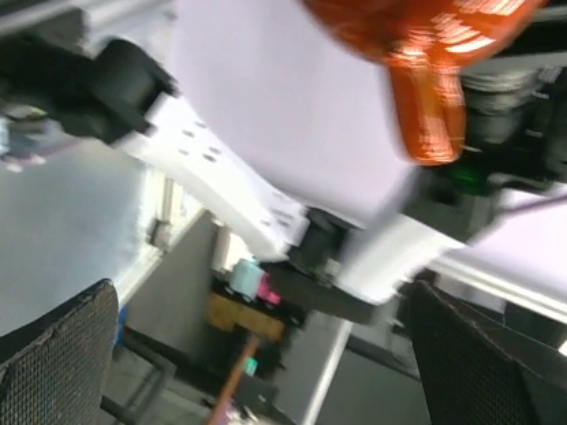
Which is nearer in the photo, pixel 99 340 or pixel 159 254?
pixel 99 340

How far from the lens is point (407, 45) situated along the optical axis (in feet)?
0.48

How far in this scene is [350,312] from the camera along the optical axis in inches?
21.38

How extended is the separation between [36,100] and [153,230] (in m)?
0.55

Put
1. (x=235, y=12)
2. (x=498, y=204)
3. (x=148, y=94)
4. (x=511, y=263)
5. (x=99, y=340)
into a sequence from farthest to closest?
(x=511, y=263), (x=235, y=12), (x=148, y=94), (x=498, y=204), (x=99, y=340)

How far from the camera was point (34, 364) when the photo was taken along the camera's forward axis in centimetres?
8.8

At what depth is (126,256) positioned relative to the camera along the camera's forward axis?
0.95 metres

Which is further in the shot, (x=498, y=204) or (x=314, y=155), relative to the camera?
(x=314, y=155)

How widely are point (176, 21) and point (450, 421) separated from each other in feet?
2.54

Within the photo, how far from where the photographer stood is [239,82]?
2.641ft

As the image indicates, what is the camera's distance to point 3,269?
0.61 m

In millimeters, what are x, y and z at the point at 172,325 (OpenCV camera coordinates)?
(-827, 846, 3978)

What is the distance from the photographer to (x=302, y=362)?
100.1 centimetres

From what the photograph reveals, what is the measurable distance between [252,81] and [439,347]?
2.379 ft

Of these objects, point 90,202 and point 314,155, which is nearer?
point 90,202

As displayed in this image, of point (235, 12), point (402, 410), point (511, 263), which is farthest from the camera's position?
point (402, 410)

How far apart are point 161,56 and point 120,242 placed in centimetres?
31.8

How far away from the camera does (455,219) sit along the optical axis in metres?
0.36

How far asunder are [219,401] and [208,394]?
0.36 meters

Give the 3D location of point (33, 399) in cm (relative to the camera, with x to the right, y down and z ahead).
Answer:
(-4.1, 3.1, 8.7)

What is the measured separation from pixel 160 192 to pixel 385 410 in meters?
3.23

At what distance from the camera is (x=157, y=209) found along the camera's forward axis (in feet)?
3.34

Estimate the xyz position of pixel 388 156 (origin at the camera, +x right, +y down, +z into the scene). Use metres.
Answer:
(0.153, -0.082, 0.787)
